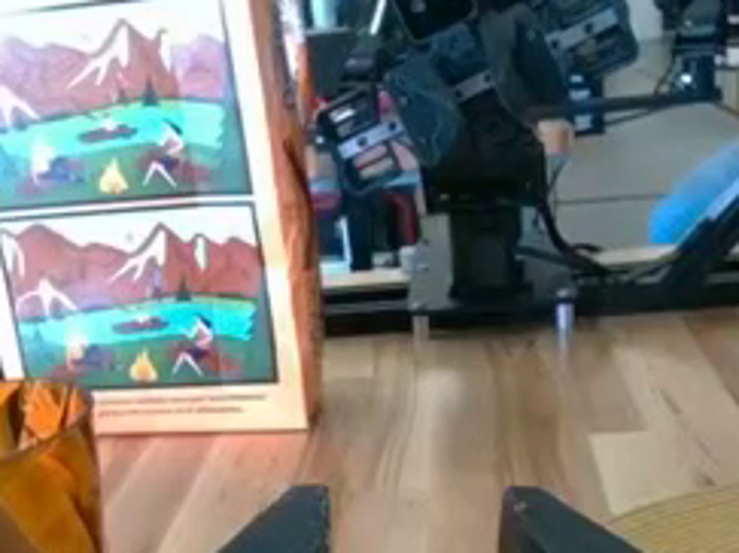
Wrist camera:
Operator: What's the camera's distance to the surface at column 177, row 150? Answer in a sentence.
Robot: From where the picture was taken, the surface at column 177, row 150 is about 56.3 cm away.
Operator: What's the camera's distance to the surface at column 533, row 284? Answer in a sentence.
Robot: From where the picture was taken, the surface at column 533, row 284 is about 75.7 cm away.
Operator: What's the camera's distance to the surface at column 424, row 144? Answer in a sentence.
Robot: From where the picture was taken, the surface at column 424, row 144 is about 57.2 cm away.
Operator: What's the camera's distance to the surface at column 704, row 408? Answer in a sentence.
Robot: From where the picture was taken, the surface at column 704, row 408 is about 57.4 cm away.
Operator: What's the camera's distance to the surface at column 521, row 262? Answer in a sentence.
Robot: From where the picture was taken, the surface at column 521, row 262 is about 76.4 cm away.
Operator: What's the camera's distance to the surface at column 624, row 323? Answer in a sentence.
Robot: From where the picture was taken, the surface at column 624, row 323 is about 72.9 cm away.
